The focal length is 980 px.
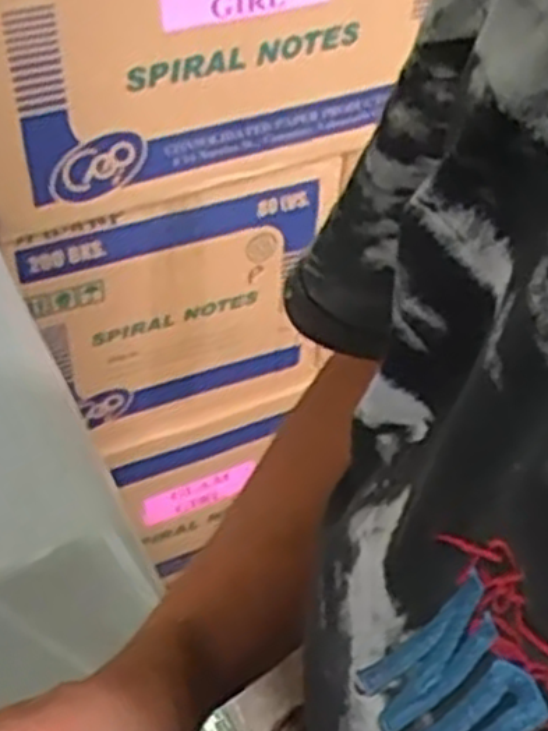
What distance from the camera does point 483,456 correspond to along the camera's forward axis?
0.221 metres

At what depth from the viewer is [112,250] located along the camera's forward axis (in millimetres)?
847

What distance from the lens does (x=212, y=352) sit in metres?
0.990

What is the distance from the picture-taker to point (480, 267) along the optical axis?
24.9 centimetres

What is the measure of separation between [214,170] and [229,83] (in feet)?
0.260

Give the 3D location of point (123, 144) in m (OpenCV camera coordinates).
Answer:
(-0.112, -0.164, 0.753)

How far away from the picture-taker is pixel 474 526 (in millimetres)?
221

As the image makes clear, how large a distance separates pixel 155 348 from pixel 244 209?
6.46 inches

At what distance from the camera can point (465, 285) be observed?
25.2cm

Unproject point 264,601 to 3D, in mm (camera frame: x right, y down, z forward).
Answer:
(-3, 84, 342)

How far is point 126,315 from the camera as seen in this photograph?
905mm

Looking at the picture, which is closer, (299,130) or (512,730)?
(512,730)

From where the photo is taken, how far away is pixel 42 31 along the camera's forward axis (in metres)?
0.664

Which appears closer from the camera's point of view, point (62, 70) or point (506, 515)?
point (506, 515)

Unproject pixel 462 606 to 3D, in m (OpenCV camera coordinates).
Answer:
(0.044, 0.056, 0.223)

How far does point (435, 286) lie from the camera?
255 mm

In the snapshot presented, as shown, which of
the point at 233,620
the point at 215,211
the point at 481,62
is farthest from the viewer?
the point at 215,211

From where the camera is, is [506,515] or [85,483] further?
[85,483]

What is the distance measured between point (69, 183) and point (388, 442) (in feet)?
1.725

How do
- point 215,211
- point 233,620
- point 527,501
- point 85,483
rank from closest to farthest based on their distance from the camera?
point 527,501
point 233,620
point 85,483
point 215,211

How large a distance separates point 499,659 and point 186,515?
0.951 metres

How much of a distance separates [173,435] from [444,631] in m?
0.834

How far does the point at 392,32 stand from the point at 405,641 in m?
0.652
